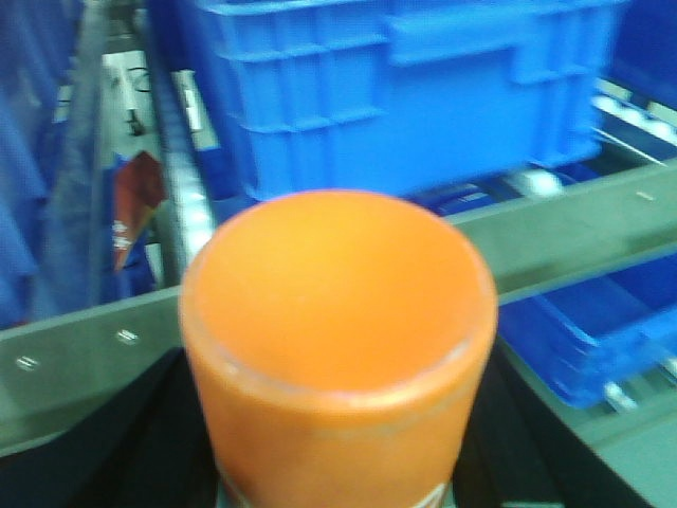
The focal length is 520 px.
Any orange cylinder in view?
Yes

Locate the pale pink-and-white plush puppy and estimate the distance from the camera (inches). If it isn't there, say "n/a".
n/a

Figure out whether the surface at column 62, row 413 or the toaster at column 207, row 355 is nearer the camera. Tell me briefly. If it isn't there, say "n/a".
n/a

